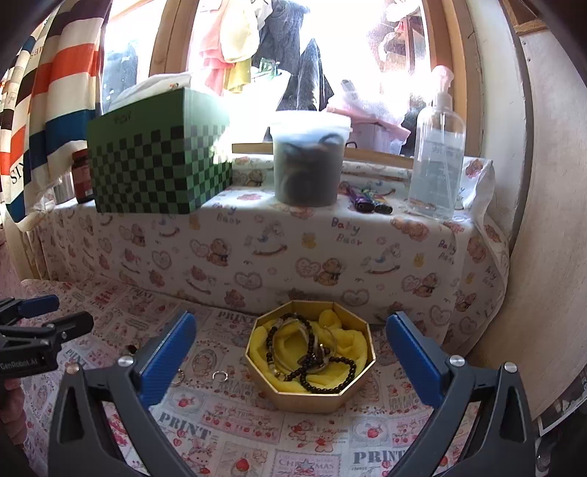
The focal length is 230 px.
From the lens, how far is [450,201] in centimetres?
24.1

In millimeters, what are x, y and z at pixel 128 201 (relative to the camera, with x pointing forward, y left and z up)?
(217, 199, 56)

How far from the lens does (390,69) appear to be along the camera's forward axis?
0.62 m

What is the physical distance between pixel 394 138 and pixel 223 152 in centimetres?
32.7

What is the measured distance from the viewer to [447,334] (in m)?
0.28

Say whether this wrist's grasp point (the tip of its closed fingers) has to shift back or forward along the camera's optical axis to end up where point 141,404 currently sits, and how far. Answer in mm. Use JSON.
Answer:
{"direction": "back", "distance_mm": 86}

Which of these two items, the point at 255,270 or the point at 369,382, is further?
the point at 255,270

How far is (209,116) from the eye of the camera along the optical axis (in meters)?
0.21

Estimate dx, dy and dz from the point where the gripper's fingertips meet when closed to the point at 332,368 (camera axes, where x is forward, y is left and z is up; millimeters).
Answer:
(64, -39, -80)

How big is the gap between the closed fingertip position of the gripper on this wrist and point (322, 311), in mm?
137

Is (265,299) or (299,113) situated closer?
(299,113)

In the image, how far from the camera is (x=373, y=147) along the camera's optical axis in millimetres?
366

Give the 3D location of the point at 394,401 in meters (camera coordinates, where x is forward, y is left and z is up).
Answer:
(0.172, -0.104, -0.156)

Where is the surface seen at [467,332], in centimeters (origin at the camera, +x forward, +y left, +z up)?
(26.1, -28.5, -13.6)

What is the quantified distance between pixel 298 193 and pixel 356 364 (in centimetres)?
18.5

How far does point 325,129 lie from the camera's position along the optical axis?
20.6 centimetres

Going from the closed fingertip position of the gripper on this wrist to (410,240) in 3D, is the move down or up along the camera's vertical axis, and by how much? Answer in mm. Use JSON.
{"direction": "up", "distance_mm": 45}

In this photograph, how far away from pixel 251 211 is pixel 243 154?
0.15 meters

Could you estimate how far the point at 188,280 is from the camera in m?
0.29

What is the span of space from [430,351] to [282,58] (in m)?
0.83

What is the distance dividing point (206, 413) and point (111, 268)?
30.9cm

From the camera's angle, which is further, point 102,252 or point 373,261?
point 102,252

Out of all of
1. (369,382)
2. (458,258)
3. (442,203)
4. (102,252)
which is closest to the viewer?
(369,382)

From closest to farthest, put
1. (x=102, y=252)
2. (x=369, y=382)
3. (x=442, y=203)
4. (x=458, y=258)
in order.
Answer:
1. (x=369, y=382)
2. (x=458, y=258)
3. (x=442, y=203)
4. (x=102, y=252)

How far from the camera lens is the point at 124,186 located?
207 mm

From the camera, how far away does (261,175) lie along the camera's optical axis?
324mm

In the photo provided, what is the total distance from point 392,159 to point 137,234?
417 mm
